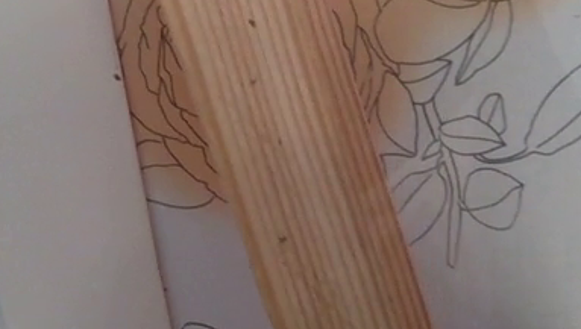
Point (257, 205) has a depth from the camera of 8 centimetres.
In camera coordinates, the white mat at pixel (53, 161) has a depth of 10 centimetres.
In the real scene, point (367, 256) and the white mat at pixel (53, 161) are separated by 5 centimetres, point to point.
The range from the camera to point (527, 203) is 10 centimetres.
